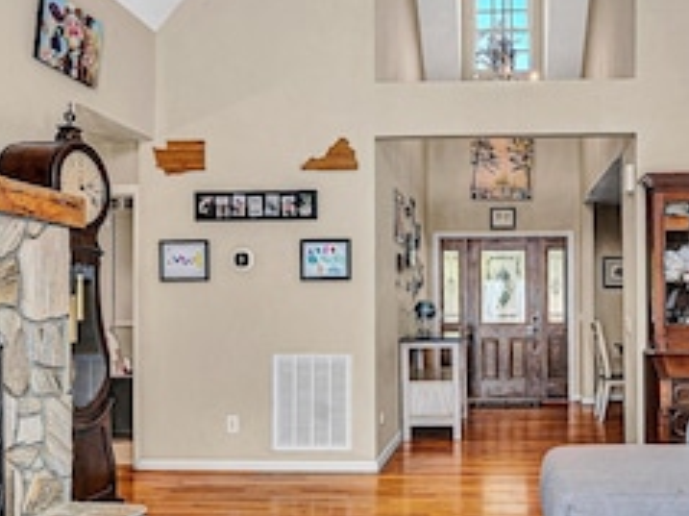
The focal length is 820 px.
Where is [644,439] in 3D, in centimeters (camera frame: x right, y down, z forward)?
(192, 116, 500)

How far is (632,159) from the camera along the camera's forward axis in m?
5.38

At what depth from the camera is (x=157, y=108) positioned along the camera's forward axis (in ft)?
18.1

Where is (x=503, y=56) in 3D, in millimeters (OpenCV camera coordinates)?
(1803, -2246, 9037)

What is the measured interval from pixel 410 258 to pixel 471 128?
7.17ft

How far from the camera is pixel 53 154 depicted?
3.80 metres

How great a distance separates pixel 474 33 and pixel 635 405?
550 centimetres

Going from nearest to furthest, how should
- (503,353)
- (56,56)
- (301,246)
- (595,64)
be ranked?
(56,56) → (301,246) → (595,64) → (503,353)

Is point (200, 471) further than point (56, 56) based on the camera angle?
Yes

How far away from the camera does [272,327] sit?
5.37 metres

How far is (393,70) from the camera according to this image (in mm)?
6153

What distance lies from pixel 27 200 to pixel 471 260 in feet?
20.8

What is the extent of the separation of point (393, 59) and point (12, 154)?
10.4 ft

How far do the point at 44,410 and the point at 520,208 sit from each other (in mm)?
6487

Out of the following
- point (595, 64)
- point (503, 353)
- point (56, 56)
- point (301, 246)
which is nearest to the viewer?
point (56, 56)

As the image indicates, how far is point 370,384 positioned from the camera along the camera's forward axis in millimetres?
5249

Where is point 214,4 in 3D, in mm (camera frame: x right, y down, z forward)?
(-805, -1640, 5500)

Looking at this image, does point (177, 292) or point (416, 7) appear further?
point (416, 7)

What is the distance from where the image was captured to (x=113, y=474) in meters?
4.37

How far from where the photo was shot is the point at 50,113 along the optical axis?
4.25 metres

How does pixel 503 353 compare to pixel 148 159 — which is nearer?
pixel 148 159

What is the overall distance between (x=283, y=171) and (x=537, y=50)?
497 centimetres

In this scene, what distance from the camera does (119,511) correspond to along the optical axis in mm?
3226
